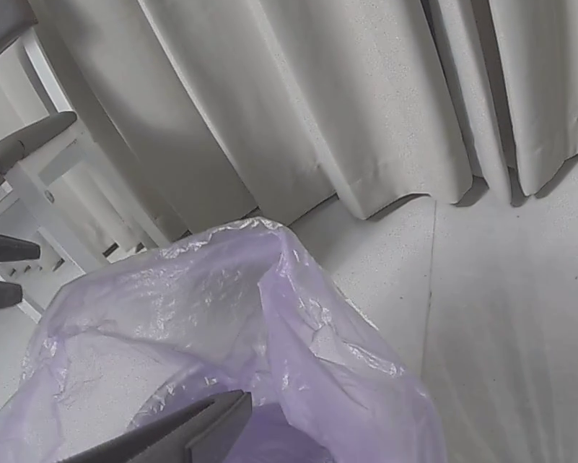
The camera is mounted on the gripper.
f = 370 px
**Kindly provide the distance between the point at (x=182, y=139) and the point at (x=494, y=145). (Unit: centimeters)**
Around 62.9 cm

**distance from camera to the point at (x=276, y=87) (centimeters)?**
Around 68.2 cm

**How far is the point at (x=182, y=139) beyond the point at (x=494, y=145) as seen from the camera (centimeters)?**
Around 34.2 cm

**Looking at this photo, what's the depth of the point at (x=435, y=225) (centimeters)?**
Around 61.3 cm

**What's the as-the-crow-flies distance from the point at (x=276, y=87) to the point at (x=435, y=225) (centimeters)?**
Around 38.7 cm

